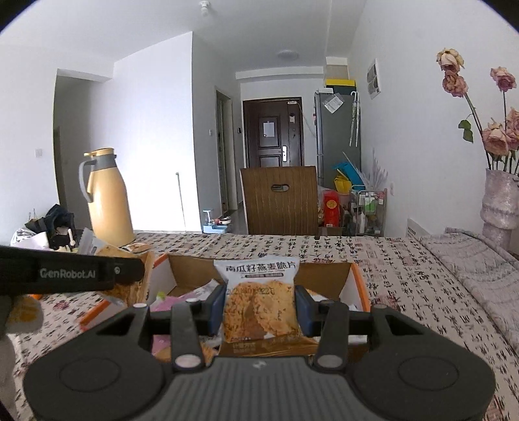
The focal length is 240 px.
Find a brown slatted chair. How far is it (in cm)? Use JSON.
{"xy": [280, 201], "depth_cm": 119.7}
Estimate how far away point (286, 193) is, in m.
1.20
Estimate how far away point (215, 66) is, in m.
2.93
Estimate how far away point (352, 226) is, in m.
1.99
